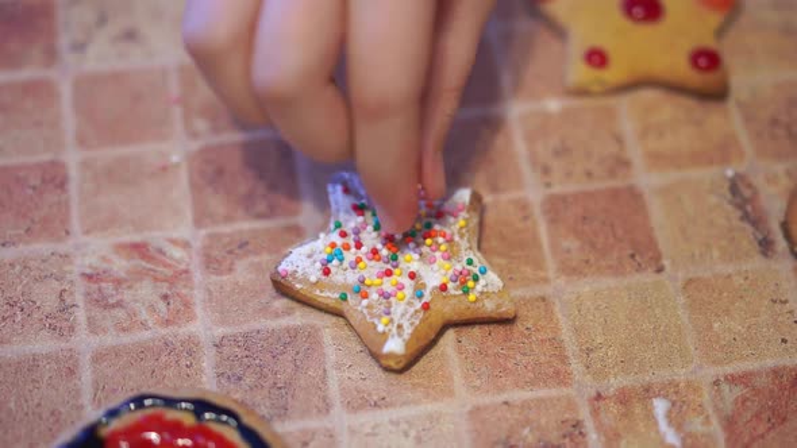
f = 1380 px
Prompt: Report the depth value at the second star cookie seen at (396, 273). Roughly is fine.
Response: 16 in

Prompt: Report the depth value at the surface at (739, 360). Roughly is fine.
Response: 16 in

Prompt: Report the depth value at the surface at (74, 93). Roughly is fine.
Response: 18 in

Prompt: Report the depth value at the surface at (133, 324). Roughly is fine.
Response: 17 in

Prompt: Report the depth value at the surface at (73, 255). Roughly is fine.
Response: 17 in

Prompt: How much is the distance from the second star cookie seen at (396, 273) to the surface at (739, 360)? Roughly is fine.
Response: 4 in

